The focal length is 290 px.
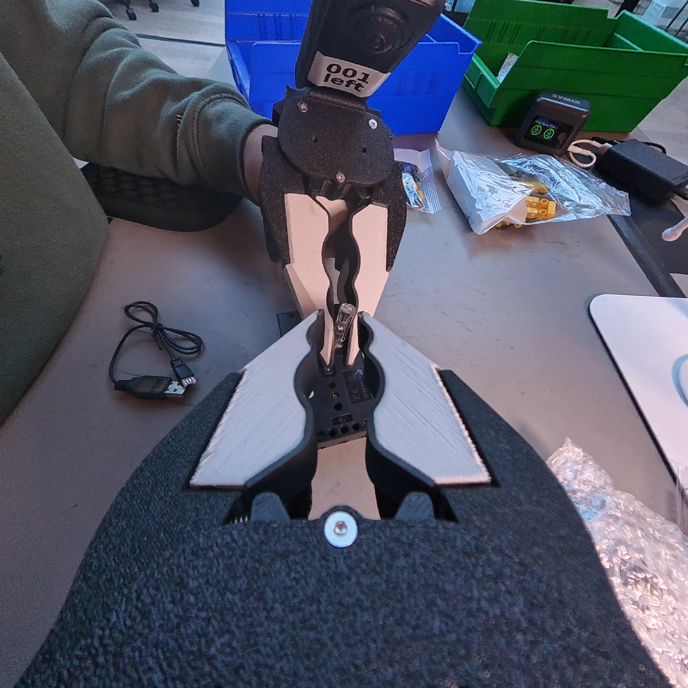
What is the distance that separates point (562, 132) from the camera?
0.408 meters

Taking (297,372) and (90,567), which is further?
(297,372)

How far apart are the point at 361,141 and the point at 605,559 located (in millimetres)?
271

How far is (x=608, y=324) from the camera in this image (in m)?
0.278

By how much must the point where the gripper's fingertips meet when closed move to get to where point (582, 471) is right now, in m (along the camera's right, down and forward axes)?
(0.153, 0.096, 0.032)

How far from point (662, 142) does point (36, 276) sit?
3.524 m

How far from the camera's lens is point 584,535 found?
0.178 ft

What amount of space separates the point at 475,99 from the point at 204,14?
11.990 feet

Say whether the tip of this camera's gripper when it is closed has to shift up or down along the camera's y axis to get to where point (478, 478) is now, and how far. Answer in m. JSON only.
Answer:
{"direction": "down", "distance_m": 0.044}

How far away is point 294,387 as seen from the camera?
8.9cm

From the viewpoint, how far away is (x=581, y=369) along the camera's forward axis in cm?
25.4

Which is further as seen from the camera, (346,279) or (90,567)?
(346,279)

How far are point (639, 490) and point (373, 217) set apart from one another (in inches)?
10.59

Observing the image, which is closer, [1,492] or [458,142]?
[1,492]

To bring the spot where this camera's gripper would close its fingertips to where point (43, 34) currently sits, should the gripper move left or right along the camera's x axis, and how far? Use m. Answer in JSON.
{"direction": "left", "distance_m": 0.246}

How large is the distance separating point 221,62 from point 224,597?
74.3 cm

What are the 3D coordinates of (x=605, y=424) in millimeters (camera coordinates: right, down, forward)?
(209, 64, 230)

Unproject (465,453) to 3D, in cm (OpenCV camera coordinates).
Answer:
(2.9, 2.6, 7.0)

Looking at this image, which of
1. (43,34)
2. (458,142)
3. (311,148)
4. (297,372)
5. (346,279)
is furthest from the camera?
(458,142)

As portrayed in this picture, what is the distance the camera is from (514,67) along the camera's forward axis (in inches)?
15.68

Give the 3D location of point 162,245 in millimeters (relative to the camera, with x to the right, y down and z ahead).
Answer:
(-180, -98, 286)

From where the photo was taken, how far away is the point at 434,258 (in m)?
0.309

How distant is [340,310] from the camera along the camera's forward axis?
15.7 cm

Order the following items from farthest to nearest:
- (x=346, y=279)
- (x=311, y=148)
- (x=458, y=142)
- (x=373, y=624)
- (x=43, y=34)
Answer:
1. (x=458, y=142)
2. (x=43, y=34)
3. (x=346, y=279)
4. (x=311, y=148)
5. (x=373, y=624)

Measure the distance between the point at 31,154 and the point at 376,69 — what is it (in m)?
0.248

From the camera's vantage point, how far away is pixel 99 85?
0.257 m

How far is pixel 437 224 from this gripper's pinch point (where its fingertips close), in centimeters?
24.8
